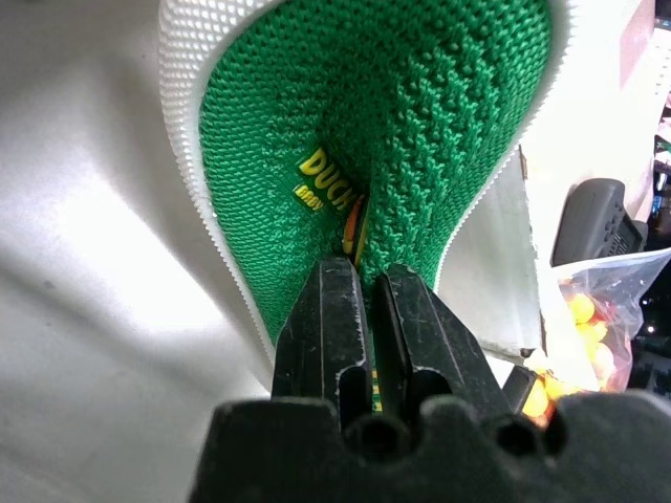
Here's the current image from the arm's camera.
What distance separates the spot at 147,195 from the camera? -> About 115 mm.
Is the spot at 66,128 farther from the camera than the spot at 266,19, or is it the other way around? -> The spot at 66,128.
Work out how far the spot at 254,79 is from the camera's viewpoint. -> About 77 mm.
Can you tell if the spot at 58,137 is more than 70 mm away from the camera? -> Yes.
